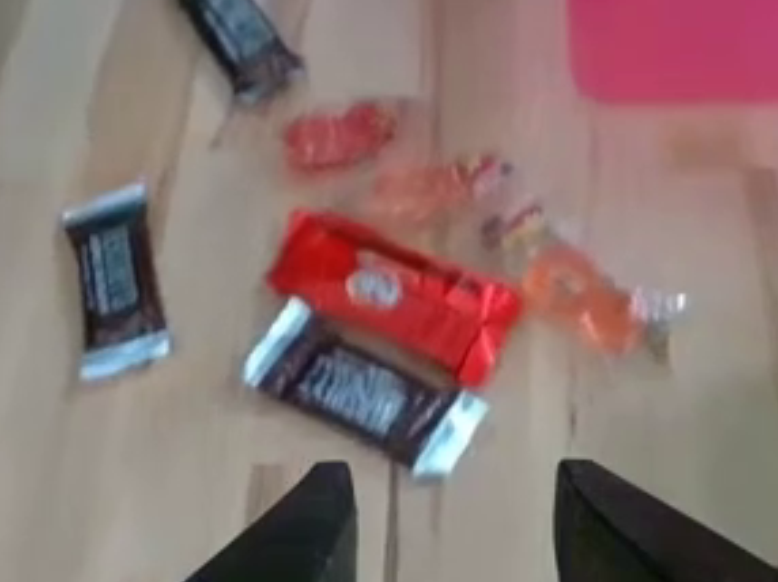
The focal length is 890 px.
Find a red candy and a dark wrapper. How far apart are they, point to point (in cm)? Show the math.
Red candy: at (382, 286), depth ~ 28.8 cm
Dark wrapper: at (316, 373), depth ~ 28.3 cm
Offset in the image plane ~ 3.5 cm
Depth offset = 28.8 - 28.3 = 0.5 cm
Straight-line distance = sqrt(offset in the image plane**2 + depth offset**2) = sqrt(3.5**2 + 0.5**2) = 3.5 cm
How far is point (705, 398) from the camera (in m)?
0.273
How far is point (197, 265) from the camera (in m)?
0.317
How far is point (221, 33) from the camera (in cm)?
36.4
